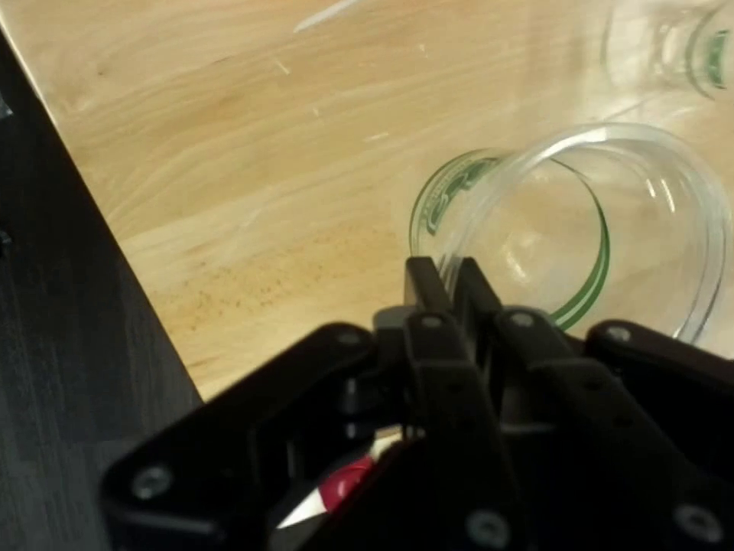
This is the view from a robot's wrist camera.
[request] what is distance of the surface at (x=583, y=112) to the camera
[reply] approx. 0.403 m
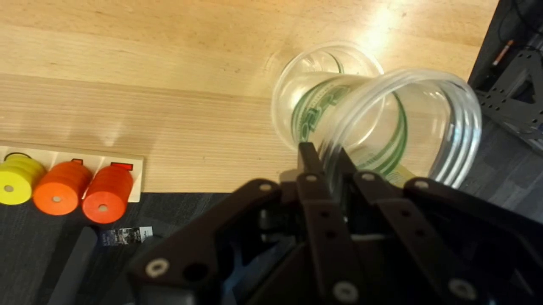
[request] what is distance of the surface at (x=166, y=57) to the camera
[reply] approx. 0.309 m
